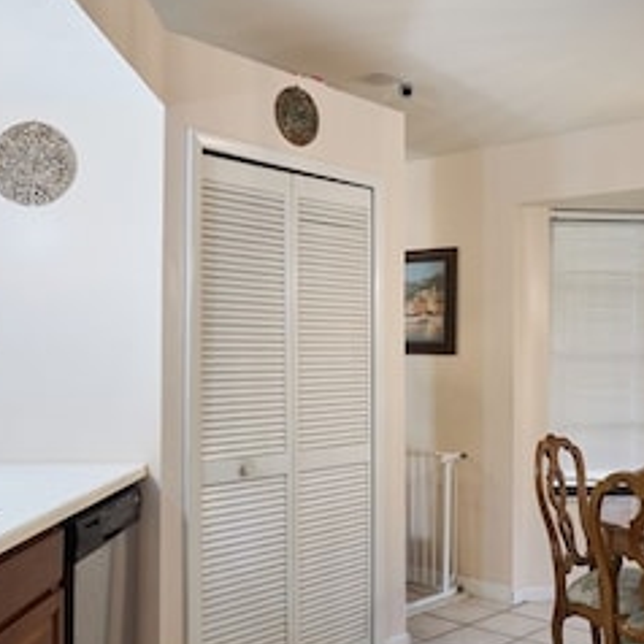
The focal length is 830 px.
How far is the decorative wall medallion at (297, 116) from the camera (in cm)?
317.6
